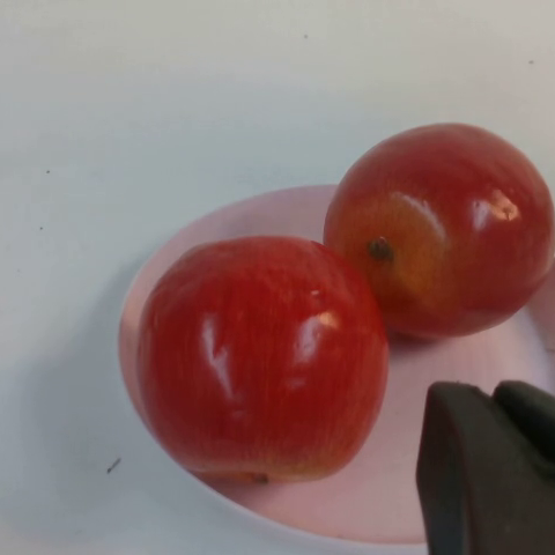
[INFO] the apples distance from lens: 191 mm.
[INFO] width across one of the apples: 76 mm.
